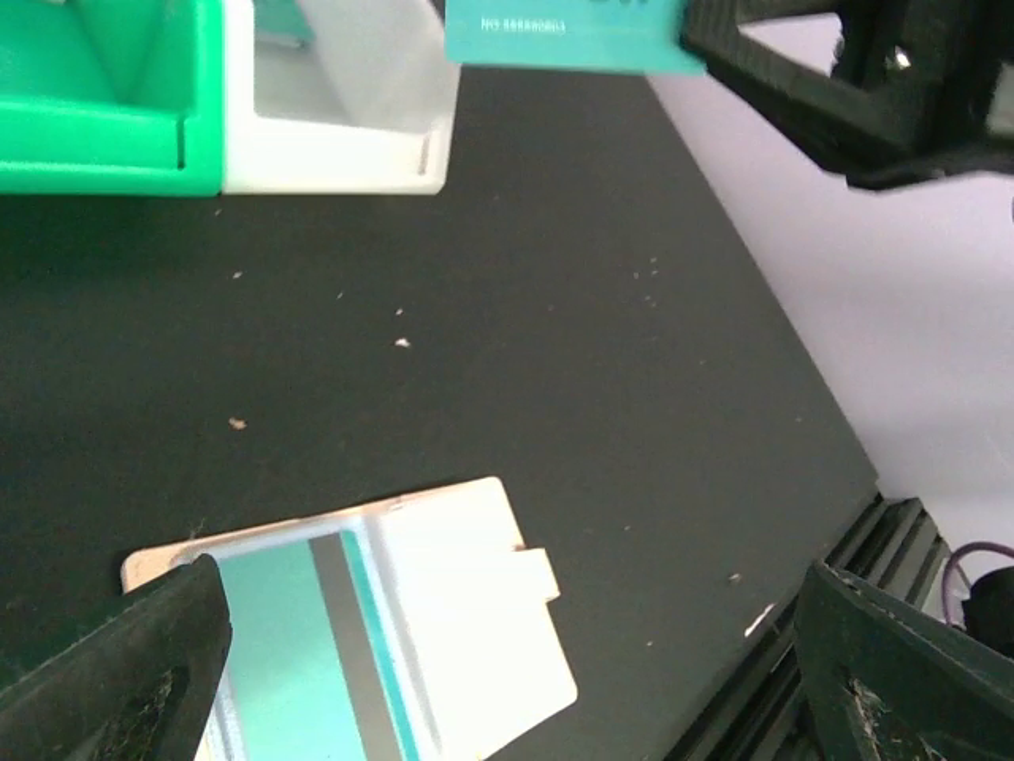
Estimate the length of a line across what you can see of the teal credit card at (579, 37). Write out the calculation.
True size: about 7.4 cm
Edges: (447, 37), (677, 37)
Apparent size = 677 - 447 = 230 px
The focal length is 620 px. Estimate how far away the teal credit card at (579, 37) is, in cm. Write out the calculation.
Distance = focal length * true size / apparent size = 620 * 7.4 / 230 = 19.9 cm
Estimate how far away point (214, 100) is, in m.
0.224
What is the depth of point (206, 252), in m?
0.256
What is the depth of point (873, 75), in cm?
18.8
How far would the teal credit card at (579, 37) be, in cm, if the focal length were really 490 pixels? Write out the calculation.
Distance = focal length * true size / apparent size = 490 * 7.4 / 230 = 15.8 cm
